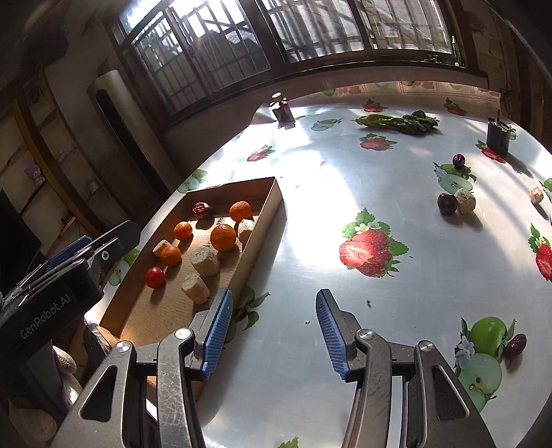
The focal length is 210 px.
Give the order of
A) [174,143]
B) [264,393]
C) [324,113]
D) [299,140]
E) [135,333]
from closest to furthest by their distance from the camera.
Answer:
[264,393]
[135,333]
[299,140]
[324,113]
[174,143]

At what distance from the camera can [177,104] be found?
1.68m

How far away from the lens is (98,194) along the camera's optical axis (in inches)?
55.60

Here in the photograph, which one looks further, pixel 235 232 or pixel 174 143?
pixel 174 143

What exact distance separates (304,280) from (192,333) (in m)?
0.15

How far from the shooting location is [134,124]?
1.40 m

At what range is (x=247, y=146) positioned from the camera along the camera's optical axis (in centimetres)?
56.5

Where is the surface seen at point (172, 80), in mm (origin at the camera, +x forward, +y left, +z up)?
(1467, 982, 1548)

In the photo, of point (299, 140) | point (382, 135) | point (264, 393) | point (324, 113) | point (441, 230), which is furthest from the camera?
point (324, 113)

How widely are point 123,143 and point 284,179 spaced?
190.2 cm

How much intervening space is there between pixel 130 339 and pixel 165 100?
2318 millimetres

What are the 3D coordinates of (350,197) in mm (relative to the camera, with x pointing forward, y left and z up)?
(269, -105, 55)

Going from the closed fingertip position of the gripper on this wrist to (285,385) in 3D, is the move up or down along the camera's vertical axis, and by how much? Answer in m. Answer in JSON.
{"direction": "down", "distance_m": 0.087}

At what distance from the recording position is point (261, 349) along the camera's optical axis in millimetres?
177

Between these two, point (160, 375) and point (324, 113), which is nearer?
point (160, 375)

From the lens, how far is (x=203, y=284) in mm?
226

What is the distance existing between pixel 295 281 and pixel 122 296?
27.2 centimetres

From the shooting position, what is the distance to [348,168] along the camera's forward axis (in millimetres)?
318

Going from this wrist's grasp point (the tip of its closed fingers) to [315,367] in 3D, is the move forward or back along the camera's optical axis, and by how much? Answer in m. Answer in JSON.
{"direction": "forward", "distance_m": 0.020}

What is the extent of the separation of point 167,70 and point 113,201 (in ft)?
4.52

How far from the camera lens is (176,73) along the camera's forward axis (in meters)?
1.40

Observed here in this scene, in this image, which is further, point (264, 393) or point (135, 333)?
point (135, 333)

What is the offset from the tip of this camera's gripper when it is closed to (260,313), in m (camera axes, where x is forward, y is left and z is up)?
(0.074, 0.013, -0.039)

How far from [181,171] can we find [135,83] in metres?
1.14

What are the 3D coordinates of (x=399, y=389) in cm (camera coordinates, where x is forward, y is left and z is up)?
(10.8, -9.7, -11.6)

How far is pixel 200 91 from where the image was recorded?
149.3cm

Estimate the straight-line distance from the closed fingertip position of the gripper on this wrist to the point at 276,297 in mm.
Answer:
84
